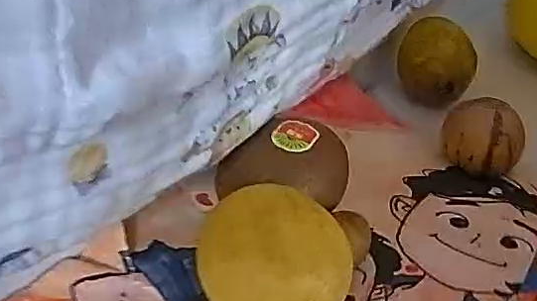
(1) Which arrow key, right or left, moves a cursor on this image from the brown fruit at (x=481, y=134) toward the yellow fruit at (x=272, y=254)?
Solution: Left.
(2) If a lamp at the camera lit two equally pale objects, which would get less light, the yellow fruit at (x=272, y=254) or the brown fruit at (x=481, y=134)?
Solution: The brown fruit.
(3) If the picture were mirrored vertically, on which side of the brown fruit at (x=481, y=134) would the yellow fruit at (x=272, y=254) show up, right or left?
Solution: Left.
